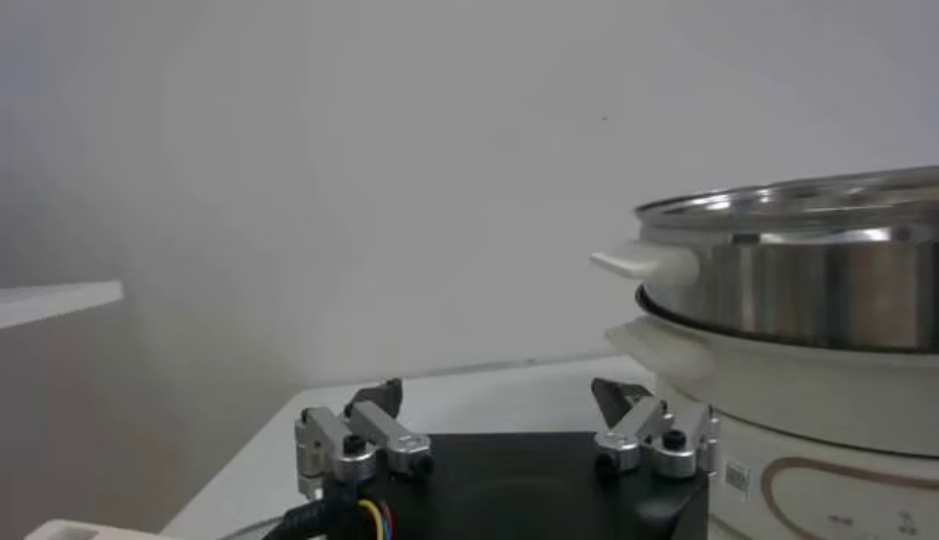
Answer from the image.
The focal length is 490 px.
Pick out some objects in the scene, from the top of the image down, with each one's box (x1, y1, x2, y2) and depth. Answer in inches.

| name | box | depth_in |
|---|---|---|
| stainless steel steamer pot | [591, 167, 939, 352] | 9.1 |
| white electric cooker | [591, 167, 939, 540] | 9.7 |
| white plastic object | [590, 241, 700, 286] | 11.7 |
| white shelf | [0, 282, 123, 329] | 15.1 |
| white plastic object | [604, 317, 716, 380] | 12.1 |

